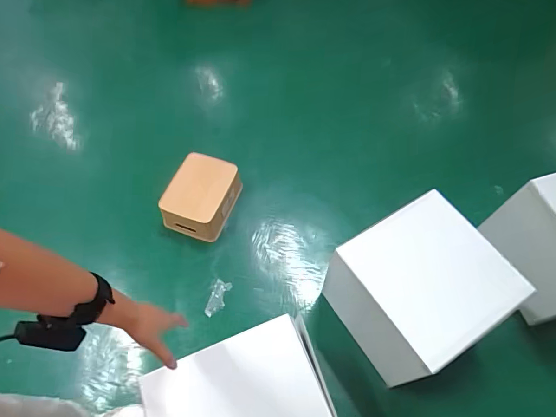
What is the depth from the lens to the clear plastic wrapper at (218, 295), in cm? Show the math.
Opposite edges: (223, 281), (209, 317)
Actual size across the view ≈ 11.3 cm
Size in pixels = sqrt((223 - 209)^2 + (317 - 281)^2) = 39 px
Focal length ≈ 360 px
Distance = focal length * actual size / size in pixels = 360 * 11.3 / 39 = 104.3 cm
